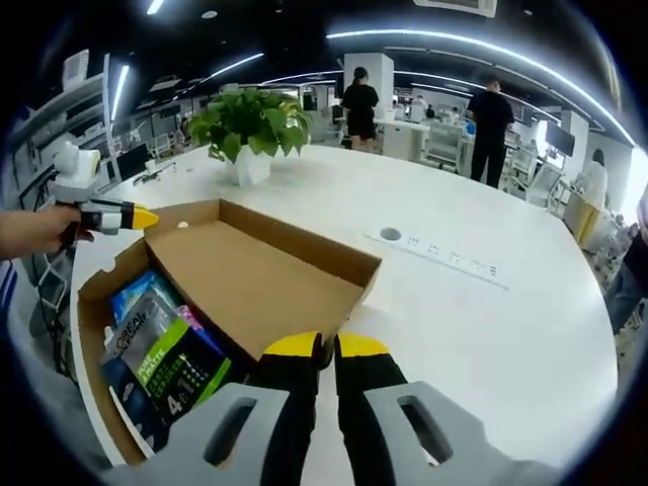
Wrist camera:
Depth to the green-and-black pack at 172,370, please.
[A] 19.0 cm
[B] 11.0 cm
B
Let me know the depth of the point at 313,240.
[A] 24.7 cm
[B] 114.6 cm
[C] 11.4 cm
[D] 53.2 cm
A
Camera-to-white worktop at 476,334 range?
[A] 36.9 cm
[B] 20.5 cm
B
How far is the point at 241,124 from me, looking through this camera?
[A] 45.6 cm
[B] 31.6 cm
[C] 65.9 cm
A
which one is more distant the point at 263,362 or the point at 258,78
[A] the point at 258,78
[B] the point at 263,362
A
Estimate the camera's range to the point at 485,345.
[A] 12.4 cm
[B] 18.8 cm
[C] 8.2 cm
B
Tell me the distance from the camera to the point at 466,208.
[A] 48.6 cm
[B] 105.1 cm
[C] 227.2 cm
A
